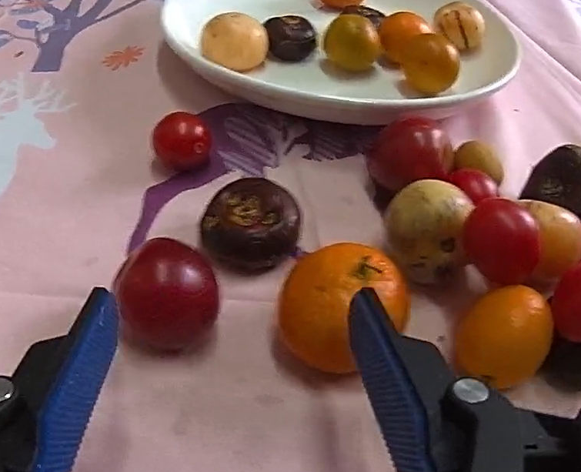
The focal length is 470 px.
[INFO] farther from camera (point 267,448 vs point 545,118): Point 545,118
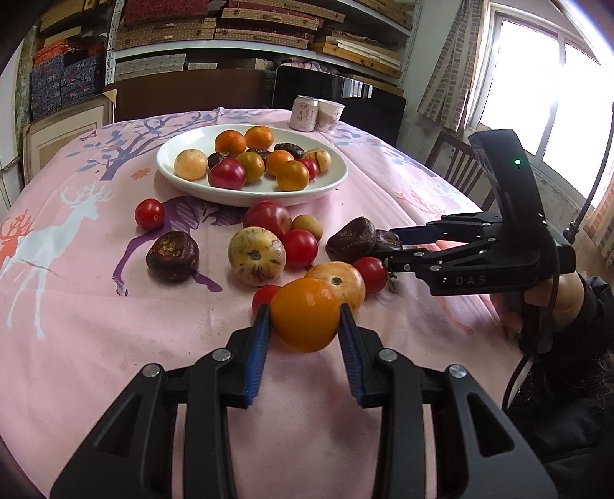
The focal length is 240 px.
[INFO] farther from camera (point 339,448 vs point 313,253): Point 313,253
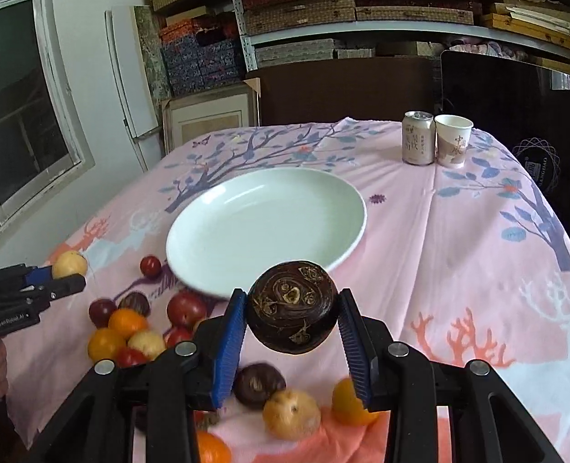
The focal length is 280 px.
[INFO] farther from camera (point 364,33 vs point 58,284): Point 364,33
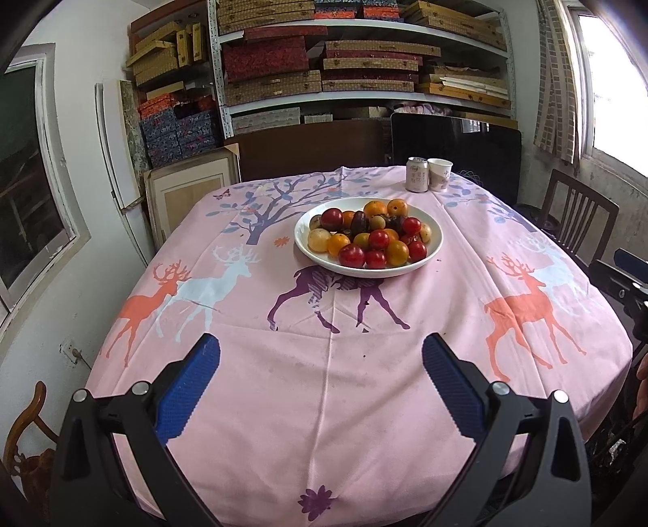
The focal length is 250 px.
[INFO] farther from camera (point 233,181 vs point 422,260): Point 233,181
